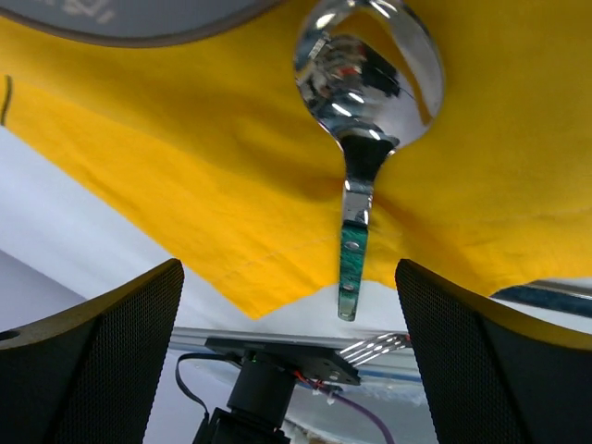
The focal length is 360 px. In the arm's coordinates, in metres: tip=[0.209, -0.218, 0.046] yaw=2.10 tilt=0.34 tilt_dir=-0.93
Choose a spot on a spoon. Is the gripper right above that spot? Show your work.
Spoon: pixel (376, 104)
Going straight down, the gripper lands at: (311, 214)
Error right in the image ≈ 0.020 m
Error up in the image ≈ 0.076 m
Image right, in the arm's axes = (cos(yaw), sin(yaw)) = (cos(2.10), sin(2.10)) = (-0.505, 0.863)
Image up, in the arm's axes = (-sin(yaw), cos(yaw)) = (-0.863, -0.505)
Move = error right × image right + error up × image up = 0.020 × (-0.505, 0.863) + 0.076 × (-0.863, -0.505) = (-0.076, -0.021) m
Target = tip + move = (0.209, -0.218) + (-0.076, -0.021) = (0.133, -0.239) m
Length of the move = √((-0.076)² + (-0.021)²) = 0.079 m
Lined up (within 0.02 m)? 0.079 ≥ 0.02, so no
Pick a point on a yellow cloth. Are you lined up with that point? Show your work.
Yellow cloth: pixel (196, 138)
Going straight down, the gripper lands at: (311, 214)
Error right in the image ≈ -0.050 m
Error up in the image ≈ 0.033 m
Image right, in the arm's axes = (cos(yaw), sin(yaw)) = (cos(2.10), sin(2.10)) = (-0.505, 0.863)
Image up, in the arm's axes = (-sin(yaw), cos(yaw)) = (-0.863, -0.505)
Move = error right × image right + error up × image up = -0.050 × (-0.505, 0.863) + 0.033 × (-0.863, -0.505) = (-0.003, -0.060) m
Target = tip + move = (0.209, -0.218) + (-0.003, -0.060) = (0.206, -0.278) m
Length of the move = √((-0.003)² + (-0.060)²) = 0.060 m
Lined up (within 0.02 m)? 0.060 ≥ 0.02, so no
